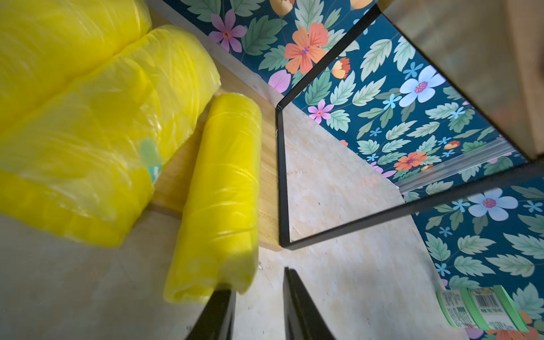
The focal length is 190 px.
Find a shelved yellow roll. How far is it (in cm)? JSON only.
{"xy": [216, 253], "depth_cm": 9.0}
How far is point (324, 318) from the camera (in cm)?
18.8
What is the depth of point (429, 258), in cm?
52.4
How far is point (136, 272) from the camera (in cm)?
11.2
